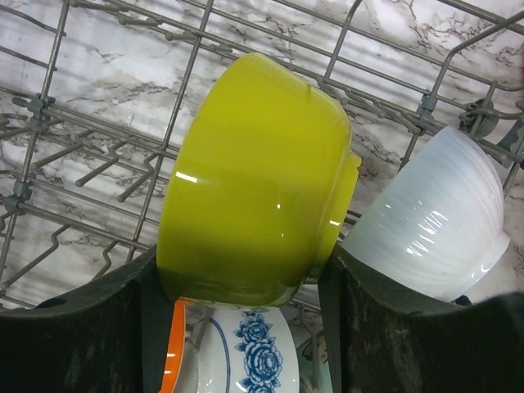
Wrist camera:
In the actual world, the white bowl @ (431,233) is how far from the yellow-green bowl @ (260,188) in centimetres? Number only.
10.7

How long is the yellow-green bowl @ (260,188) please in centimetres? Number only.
8.2

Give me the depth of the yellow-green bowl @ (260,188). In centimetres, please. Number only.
9.4

